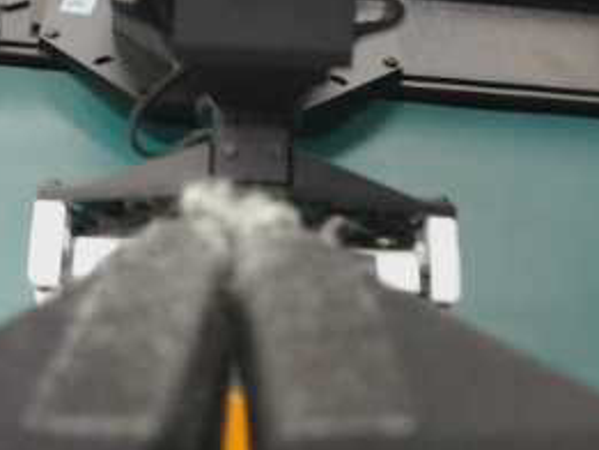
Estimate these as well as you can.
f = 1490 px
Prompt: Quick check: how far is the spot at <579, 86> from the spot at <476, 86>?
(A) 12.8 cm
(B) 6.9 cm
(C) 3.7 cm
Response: (B)

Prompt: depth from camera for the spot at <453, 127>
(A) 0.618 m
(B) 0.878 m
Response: (B)

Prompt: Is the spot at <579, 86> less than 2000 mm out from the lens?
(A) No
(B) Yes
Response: (B)

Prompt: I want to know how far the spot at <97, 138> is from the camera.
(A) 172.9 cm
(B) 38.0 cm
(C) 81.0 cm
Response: (C)

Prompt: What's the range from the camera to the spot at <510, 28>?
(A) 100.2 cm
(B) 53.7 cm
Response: (A)

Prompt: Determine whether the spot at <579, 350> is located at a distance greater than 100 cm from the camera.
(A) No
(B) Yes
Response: (A)

